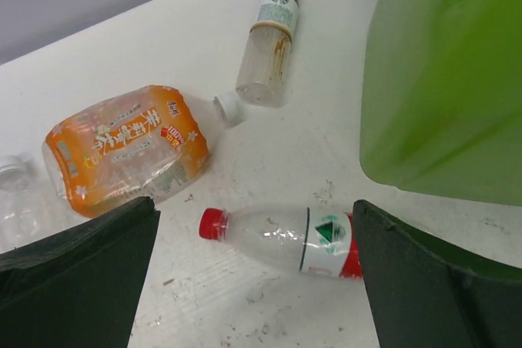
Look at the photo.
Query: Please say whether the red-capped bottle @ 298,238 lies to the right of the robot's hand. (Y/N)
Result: Y
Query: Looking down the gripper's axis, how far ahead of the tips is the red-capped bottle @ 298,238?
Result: 2.6 inches
